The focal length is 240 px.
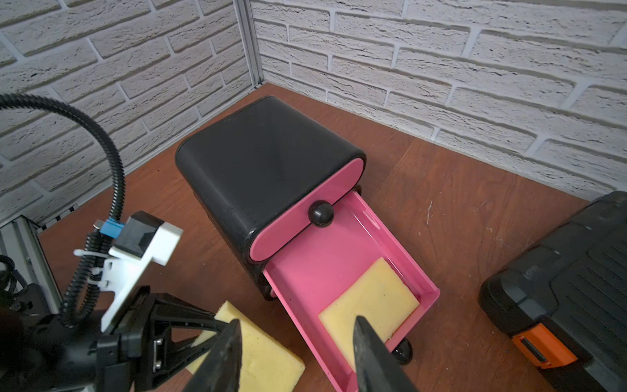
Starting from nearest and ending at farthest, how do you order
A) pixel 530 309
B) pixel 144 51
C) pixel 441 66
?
pixel 530 309, pixel 441 66, pixel 144 51

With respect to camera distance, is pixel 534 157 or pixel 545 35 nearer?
pixel 545 35

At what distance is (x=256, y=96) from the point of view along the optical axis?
2.379 ft

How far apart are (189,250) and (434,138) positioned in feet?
1.86

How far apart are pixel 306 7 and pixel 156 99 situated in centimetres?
43.7

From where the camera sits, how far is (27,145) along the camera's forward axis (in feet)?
1.46

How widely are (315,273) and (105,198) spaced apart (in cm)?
51.2

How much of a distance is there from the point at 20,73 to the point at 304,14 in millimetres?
578

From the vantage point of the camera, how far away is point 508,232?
0.43 metres

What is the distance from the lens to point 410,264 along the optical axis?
1.058 ft

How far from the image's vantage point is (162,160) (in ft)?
1.86

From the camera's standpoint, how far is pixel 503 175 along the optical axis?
506mm

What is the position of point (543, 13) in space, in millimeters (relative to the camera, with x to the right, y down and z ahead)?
(330, -245, 364)

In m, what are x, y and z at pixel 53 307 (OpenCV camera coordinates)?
(-0.430, 0.172, 0.363)

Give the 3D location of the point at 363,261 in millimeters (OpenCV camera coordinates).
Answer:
(68, 86, 339)

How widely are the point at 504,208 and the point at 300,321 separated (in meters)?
0.42

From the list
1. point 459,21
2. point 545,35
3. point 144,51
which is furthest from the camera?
point 144,51

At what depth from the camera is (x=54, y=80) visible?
435 mm

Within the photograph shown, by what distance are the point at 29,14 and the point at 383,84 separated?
678 millimetres

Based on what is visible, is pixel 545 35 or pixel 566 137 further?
pixel 566 137

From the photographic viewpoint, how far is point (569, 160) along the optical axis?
45.1cm

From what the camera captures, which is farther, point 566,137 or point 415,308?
point 566,137

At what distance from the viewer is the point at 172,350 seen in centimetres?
22.7
